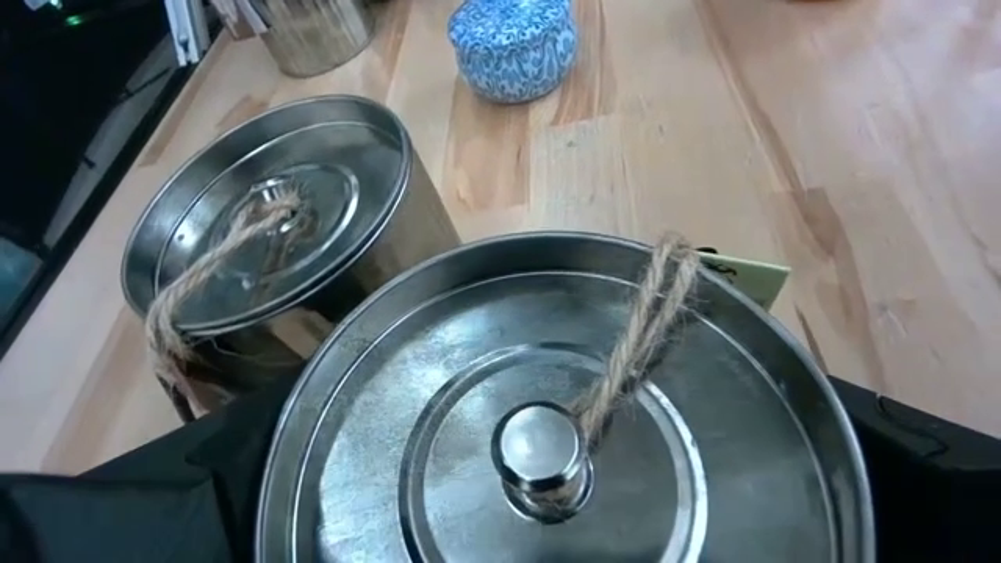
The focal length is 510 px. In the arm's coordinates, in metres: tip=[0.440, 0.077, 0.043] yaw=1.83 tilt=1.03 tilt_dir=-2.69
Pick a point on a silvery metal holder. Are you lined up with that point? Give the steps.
Silvery metal holder: pixel (548, 423)
Spot straight below the gripper: (547, 366)
Gap right in the picture ≈ 0.005 m
Gap up in the picture ≈ -0.023 m
Picture right, in the arm's axes = (cos(yaw), sin(yaw)) = (cos(1.83), sin(1.83)) = (-0.256, 0.967)
Picture up, in the arm's axes = (-sin(yaw), cos(yaw)) = (-0.967, -0.256)
Move = gap right × picture right + gap up × picture up = 0.005 × (-0.256, 0.967) + (-0.023) × (-0.967, -0.256) = (0.021, 0.011) m
Target = tip + move = (0.440, 0.077) + (0.021, 0.011) = (0.461, 0.088) m
Distance to move = √(0.021² + 0.011²) = 0.024 m
Lined up (within 0.02 m)? 0.024 ≥ 0.02, so no
